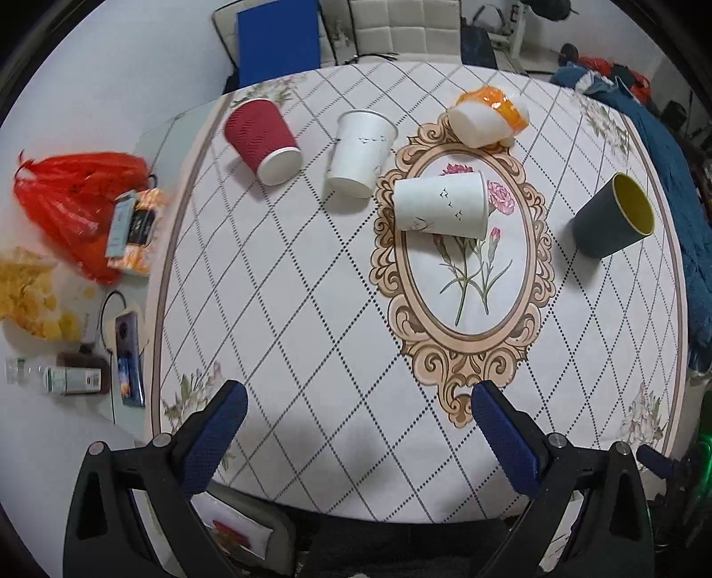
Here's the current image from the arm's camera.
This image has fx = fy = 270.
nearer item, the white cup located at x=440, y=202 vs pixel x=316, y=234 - the white cup located at x=440, y=202
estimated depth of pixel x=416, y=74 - 0.329 m
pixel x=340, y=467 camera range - 0.261 m
